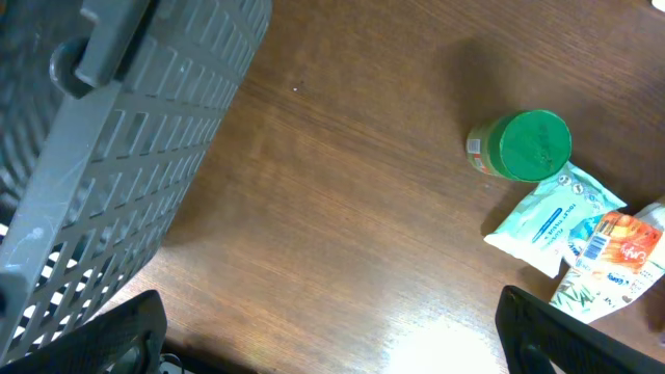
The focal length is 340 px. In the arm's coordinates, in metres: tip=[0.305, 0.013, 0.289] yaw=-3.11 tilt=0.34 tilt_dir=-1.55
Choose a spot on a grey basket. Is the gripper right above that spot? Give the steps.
Grey basket: pixel (114, 156)
Where the gripper would land: (332, 188)
Gap right in the image: about -0.111 m
Gap up in the image: about 0.041 m
Image right, in the arm's axes = (cos(yaw), sin(yaw)) = (cos(-3.11), sin(-3.11)) = (-1.000, -0.032)
Image up, in the arm's axes = (-sin(yaw), cos(yaw)) = (0.032, -1.000)
Move = gap right * image right + gap up * image up = -0.111 * (-1.000, -0.032) + 0.041 * (0.032, -1.000) = (0.112, -0.037) m
Target = tip + move = (0.305, 0.013) + (0.112, -0.037) = (0.417, -0.024) m
Length of the move = sqrt(0.112^2 + (-0.037)^2) = 0.118 m
Lined up (within 0.02 m)? 0.118 >= 0.02, so no
